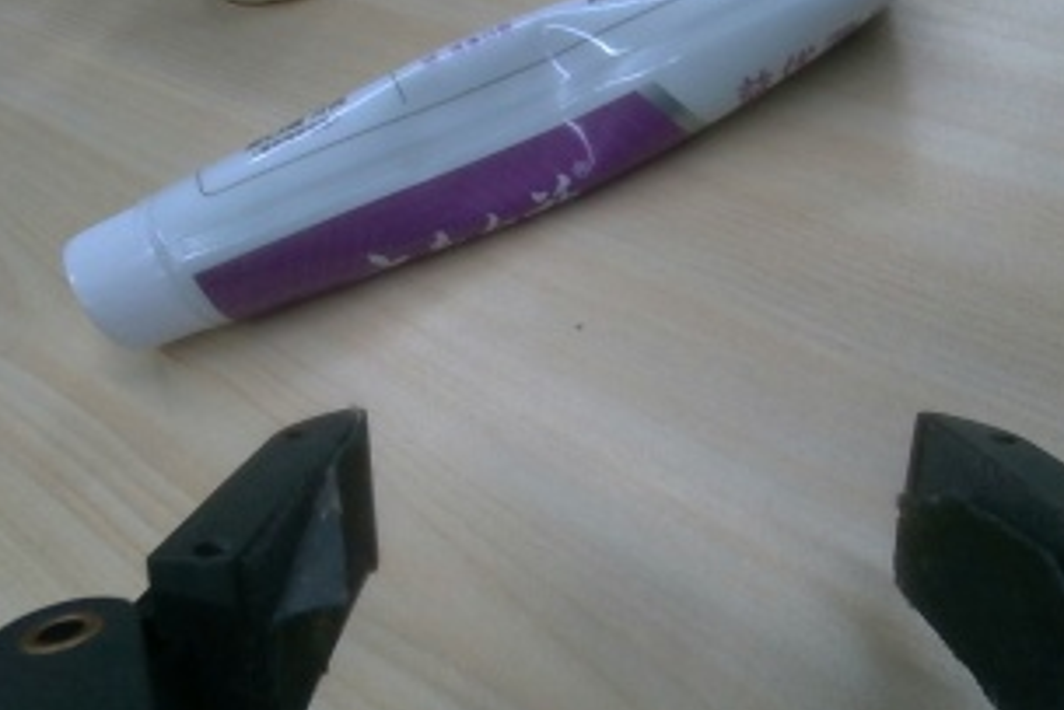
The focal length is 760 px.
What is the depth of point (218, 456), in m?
0.159
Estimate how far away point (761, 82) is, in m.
0.160
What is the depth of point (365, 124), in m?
0.154
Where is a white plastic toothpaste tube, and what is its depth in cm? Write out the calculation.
Position in the image: (523, 113)
Edges: (452, 48), (523, 219)
Span in the image = sqrt((523 - 452)**2 + (219 - 48)**2) = 185 px
Actual span ~ 3.7 cm
Depth = focal length * actual span / span in the image = 760 * 3.7 / 185 = 15.2 cm
